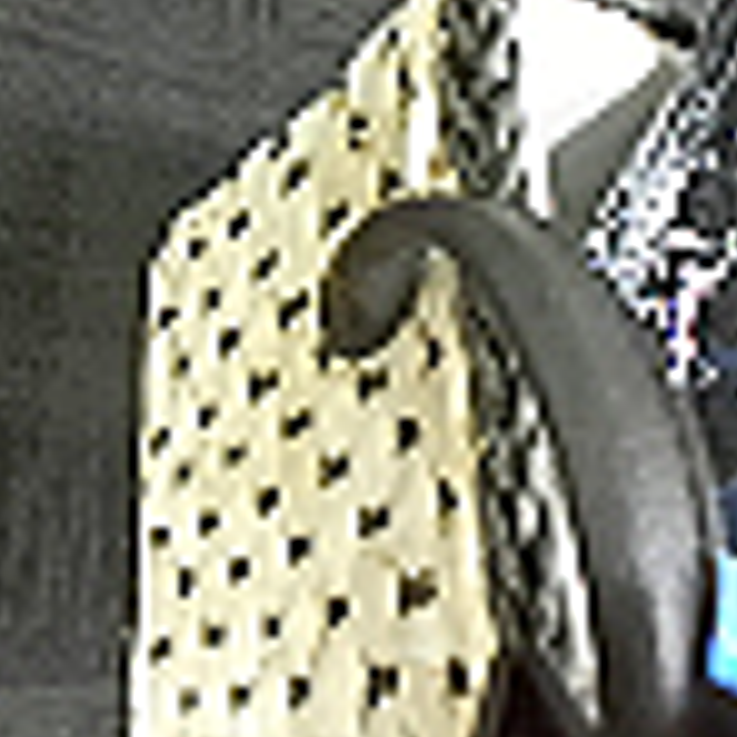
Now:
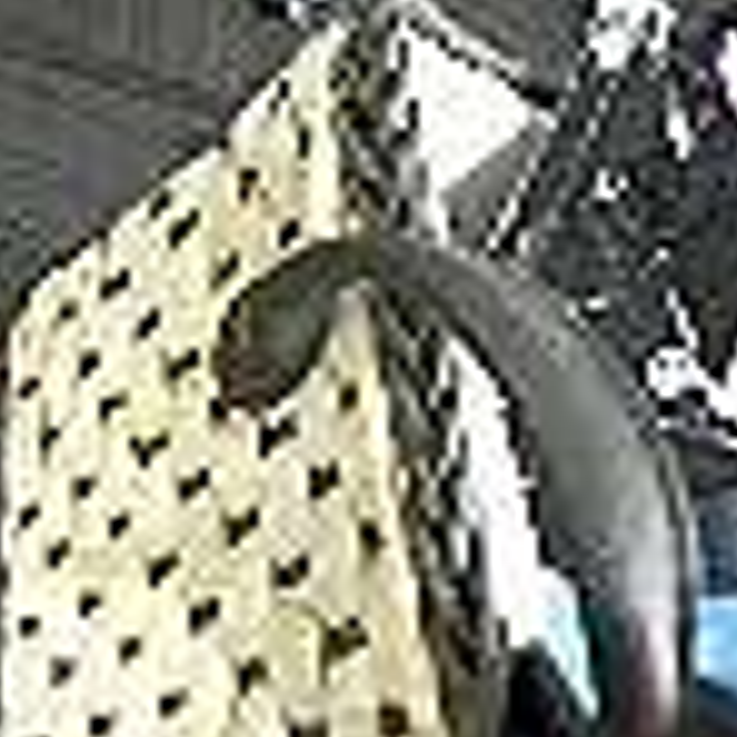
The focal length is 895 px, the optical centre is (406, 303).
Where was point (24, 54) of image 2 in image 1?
out of view
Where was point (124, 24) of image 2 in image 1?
out of view
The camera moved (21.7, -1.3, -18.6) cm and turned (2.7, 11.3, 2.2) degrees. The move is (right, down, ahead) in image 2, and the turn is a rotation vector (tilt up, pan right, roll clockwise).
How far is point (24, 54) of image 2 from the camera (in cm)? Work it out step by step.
In image 1: out of view, so can't triangulate
Depth ≈ 97.6 cm
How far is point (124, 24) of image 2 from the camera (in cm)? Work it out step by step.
In image 1: out of view, so can't triangulate
Depth ≈ 108.6 cm
